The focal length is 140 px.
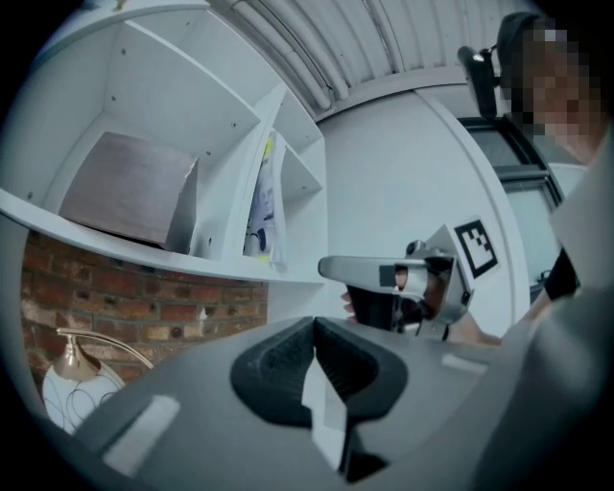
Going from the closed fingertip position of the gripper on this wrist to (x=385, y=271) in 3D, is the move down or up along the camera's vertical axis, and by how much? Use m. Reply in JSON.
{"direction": "up", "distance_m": 0.030}

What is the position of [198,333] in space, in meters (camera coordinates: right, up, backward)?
(-0.332, -0.262, -0.328)

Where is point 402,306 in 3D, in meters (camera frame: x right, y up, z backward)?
(0.096, -0.063, -0.128)

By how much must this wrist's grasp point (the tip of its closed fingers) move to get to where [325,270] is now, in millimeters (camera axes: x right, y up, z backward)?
(7, 28, -29)

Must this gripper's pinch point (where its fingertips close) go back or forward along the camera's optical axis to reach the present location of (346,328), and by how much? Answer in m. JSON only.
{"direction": "back", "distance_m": 0.025}

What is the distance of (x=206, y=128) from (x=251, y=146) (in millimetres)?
163

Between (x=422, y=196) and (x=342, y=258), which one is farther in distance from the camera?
(x=422, y=196)

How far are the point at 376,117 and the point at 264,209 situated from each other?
4.212ft

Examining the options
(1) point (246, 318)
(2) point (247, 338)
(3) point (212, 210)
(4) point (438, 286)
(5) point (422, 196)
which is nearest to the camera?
(2) point (247, 338)

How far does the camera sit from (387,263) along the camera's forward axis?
0.119 meters

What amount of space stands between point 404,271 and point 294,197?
1.596 ft

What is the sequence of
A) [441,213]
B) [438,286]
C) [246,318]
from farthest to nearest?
[441,213]
[246,318]
[438,286]

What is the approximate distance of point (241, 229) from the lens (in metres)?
0.198

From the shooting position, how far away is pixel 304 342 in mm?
92

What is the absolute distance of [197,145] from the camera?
0.913ft

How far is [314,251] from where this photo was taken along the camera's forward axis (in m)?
0.441

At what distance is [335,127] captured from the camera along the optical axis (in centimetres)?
105.3

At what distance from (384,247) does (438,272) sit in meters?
0.587

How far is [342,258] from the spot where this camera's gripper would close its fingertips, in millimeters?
53

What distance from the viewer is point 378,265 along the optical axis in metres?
0.121

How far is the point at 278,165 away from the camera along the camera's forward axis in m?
0.244

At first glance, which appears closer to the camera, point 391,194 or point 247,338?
point 247,338

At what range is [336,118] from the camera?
1080 mm

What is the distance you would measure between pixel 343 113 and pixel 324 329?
1638 millimetres

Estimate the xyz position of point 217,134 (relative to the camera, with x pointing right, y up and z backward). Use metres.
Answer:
(-0.224, 0.269, -0.264)

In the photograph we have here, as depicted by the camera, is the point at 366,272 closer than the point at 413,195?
Yes

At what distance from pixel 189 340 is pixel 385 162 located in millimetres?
1195
